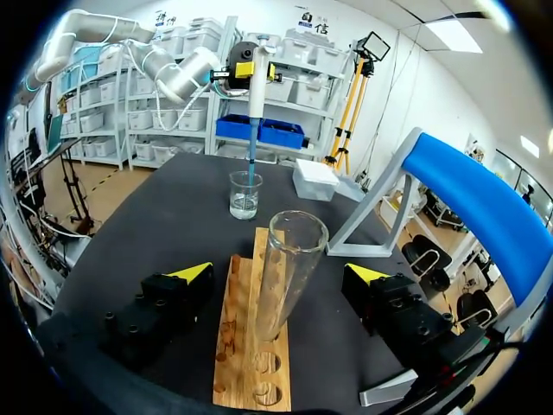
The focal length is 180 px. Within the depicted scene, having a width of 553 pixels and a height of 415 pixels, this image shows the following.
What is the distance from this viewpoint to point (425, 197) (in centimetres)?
227.2

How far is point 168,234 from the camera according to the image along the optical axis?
289 millimetres

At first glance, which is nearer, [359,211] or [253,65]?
[253,65]

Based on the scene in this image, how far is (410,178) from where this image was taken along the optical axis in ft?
0.822

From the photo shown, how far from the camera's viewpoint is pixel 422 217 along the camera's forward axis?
7.562 ft

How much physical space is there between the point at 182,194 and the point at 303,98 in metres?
1.457

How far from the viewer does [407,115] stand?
1988 millimetres

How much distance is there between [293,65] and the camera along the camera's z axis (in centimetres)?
128.5

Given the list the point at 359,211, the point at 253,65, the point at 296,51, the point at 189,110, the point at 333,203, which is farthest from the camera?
the point at 189,110

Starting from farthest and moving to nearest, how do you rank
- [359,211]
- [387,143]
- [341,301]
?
[387,143] > [359,211] > [341,301]

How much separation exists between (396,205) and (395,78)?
1.755 meters

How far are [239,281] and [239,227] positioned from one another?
136 mm

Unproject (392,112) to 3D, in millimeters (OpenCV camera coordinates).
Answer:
(1585, -1259, 1990)

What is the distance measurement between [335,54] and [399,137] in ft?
5.414

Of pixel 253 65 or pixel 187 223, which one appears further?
pixel 187 223

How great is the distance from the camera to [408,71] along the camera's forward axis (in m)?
1.600

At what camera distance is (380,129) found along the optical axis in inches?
83.97

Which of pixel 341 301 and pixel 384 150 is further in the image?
pixel 384 150

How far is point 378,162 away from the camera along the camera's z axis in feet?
7.939

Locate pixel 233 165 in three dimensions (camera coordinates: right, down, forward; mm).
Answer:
(-155, -122, 585)

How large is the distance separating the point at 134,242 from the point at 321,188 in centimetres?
45.7

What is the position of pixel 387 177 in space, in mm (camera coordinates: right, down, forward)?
(166, -38, 247)

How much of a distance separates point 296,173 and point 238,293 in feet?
1.266
